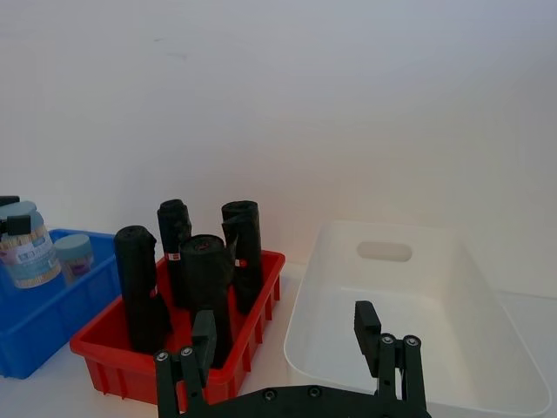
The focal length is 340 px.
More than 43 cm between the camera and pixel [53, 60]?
Yes.
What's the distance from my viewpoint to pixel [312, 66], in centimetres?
Looks like 49.1 cm.
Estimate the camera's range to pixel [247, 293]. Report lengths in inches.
About 18.3 in.
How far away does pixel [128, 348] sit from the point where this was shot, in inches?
About 16.5 in from the camera.
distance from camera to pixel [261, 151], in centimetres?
It's roughly 56.1 cm from the lens.
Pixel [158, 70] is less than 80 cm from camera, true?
Yes.
